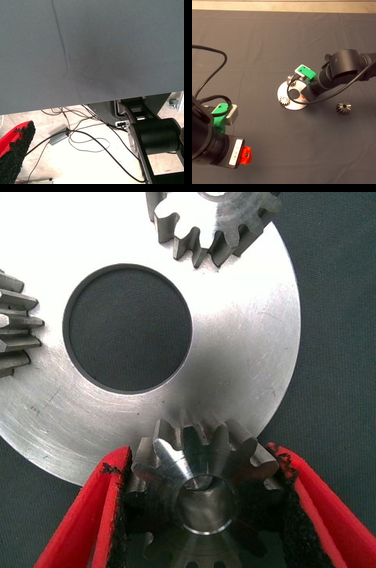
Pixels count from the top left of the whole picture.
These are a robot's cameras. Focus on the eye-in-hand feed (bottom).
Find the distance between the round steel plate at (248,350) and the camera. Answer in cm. 12 cm.
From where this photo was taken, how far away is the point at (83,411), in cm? 12 cm.
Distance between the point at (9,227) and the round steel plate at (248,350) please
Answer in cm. 10 cm.
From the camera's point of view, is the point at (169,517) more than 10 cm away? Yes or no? No.
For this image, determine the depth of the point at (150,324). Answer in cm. 12 cm.
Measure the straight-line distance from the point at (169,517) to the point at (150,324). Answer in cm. 7 cm.
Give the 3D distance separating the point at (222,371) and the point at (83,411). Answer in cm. 6 cm.
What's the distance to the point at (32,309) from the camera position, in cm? 11 cm.
